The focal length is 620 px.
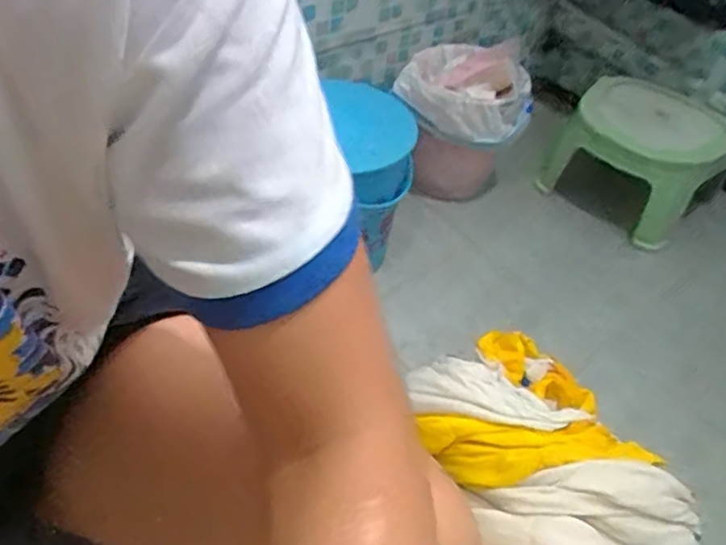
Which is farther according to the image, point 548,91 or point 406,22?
point 548,91

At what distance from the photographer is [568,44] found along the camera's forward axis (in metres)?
1.56

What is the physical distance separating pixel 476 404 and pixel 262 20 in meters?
0.49

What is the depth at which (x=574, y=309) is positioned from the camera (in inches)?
43.98

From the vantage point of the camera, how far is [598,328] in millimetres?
1063

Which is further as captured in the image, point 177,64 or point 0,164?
point 0,164

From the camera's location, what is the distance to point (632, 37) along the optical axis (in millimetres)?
1349

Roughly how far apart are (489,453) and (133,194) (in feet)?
1.59

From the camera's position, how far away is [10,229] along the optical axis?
238 mm

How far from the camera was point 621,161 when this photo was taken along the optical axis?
109.9 cm

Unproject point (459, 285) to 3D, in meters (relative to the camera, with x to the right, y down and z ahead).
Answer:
(0.183, 0.025, 1.174)

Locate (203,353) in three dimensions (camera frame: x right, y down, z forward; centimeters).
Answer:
(-10.5, 5.3, 40.8)

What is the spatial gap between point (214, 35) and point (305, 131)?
0.152 ft

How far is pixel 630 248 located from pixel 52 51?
3.829 feet

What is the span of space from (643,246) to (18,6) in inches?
46.44

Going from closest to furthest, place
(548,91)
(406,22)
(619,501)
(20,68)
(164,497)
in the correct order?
1. (20,68)
2. (164,497)
3. (619,501)
4. (406,22)
5. (548,91)

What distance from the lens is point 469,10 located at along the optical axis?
1339mm

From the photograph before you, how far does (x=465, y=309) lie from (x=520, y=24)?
687 millimetres

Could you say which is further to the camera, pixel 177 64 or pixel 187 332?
pixel 187 332

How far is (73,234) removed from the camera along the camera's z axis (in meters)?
0.24

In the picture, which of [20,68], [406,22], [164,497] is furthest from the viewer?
[406,22]

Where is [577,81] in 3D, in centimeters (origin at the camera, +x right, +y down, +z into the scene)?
(51.5, -45.7, 148.5)
